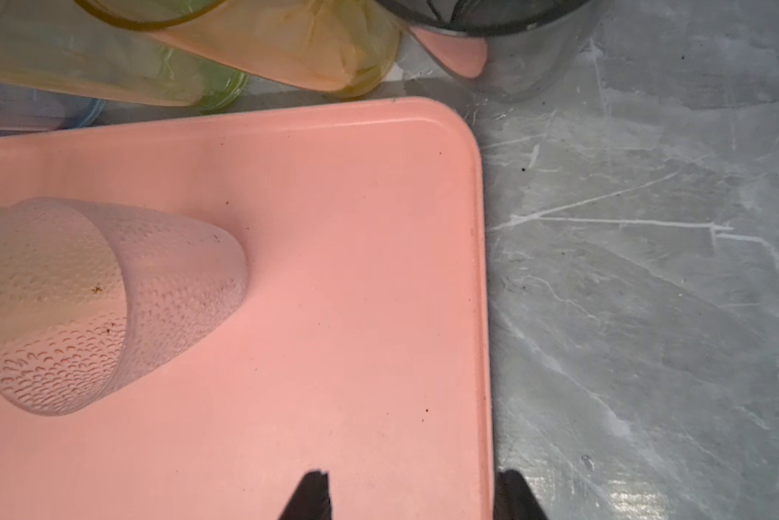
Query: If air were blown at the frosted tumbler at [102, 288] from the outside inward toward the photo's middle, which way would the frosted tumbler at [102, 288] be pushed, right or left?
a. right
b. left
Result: a. right
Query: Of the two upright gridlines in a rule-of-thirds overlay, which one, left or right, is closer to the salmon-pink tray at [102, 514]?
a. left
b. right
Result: a. left
